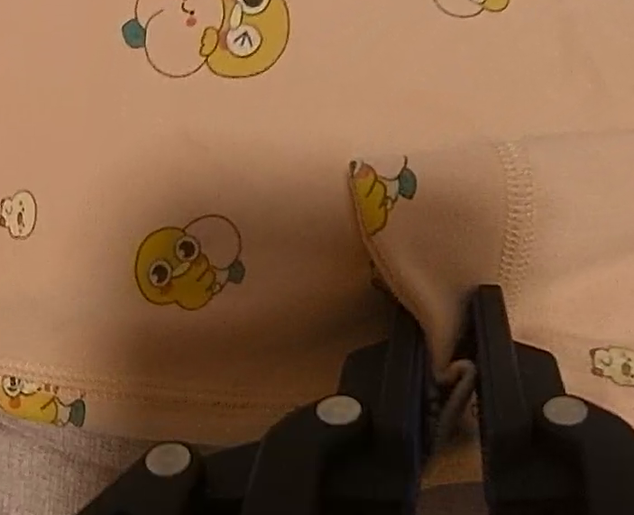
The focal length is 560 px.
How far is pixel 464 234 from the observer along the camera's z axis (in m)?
0.117

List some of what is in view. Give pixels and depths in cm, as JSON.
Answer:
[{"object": "small peach garment", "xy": [105, 152], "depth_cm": 13.4}]

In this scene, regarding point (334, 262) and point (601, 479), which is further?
point (334, 262)

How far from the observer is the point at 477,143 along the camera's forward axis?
124mm

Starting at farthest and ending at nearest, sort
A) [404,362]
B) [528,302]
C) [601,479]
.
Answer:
[528,302]
[404,362]
[601,479]

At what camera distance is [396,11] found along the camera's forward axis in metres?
0.141

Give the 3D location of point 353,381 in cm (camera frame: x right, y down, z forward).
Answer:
(0.6, 2.2, 9.7)

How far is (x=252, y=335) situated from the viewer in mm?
123

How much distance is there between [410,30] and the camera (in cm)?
13.9

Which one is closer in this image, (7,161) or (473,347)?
(473,347)

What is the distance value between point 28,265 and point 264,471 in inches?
3.41

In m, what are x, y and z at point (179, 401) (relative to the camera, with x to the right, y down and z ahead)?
(-0.032, 0.033, 0.120)

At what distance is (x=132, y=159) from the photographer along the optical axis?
0.439 ft

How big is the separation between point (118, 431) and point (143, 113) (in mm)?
78

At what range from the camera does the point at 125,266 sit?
0.125 m

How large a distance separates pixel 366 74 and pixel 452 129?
2.7cm

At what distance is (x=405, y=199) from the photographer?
4.68 inches
